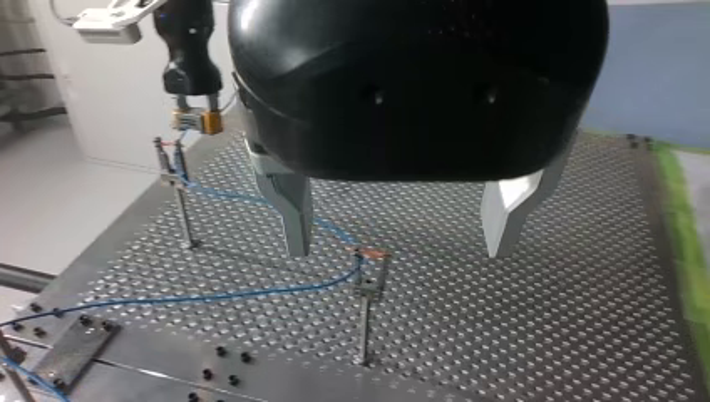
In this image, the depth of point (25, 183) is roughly one thousand nine hundred forty-six millimetres.
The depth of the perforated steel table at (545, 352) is five hundred ninety-one millimetres.
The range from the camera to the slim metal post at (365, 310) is five hundred nineteen millimetres.
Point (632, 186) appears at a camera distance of eight hundred fifty-six millimetres.
